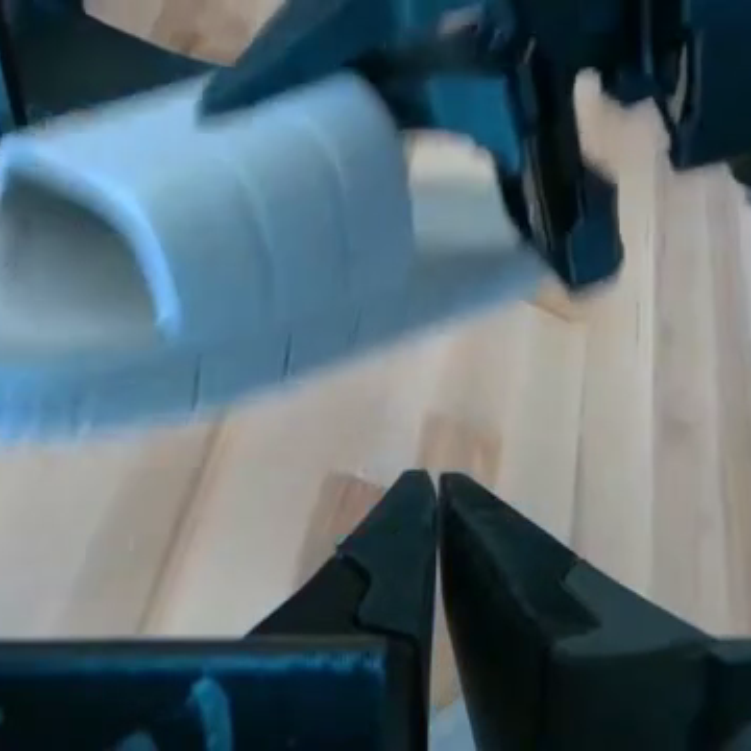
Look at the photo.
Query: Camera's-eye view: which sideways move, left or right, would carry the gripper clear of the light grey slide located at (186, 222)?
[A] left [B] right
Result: [B]
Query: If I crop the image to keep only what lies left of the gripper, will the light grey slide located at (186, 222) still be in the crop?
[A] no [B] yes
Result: [B]
